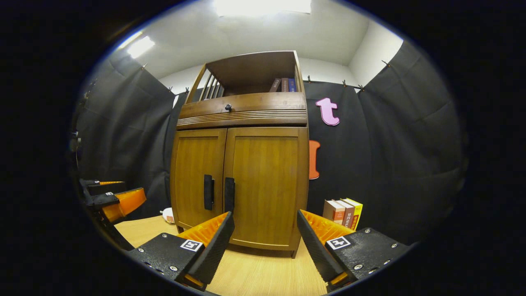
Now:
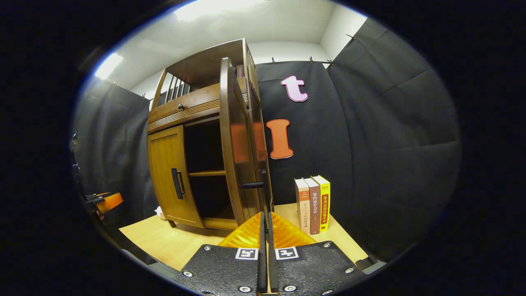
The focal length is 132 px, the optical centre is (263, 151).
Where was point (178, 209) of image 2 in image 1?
[196, 218]
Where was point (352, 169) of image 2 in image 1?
[369, 194]
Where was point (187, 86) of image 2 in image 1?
[221, 88]
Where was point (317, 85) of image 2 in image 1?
[348, 110]
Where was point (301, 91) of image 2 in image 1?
[334, 115]
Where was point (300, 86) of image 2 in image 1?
[333, 109]
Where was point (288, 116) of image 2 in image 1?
[319, 139]
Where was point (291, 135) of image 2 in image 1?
[319, 158]
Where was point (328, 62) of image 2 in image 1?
[359, 88]
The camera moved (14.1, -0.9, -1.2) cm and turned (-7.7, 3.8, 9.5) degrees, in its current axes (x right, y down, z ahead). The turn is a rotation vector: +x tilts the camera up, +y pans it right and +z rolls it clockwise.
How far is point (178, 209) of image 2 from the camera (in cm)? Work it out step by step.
Match in image 1: (196, 218)
Lens distortion: too large to triangulate
Depth ≈ 46.0 cm
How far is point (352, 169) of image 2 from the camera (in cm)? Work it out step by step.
Match in image 1: (369, 194)
Lens distortion: too large to triangulate
Depth ≈ 80.7 cm
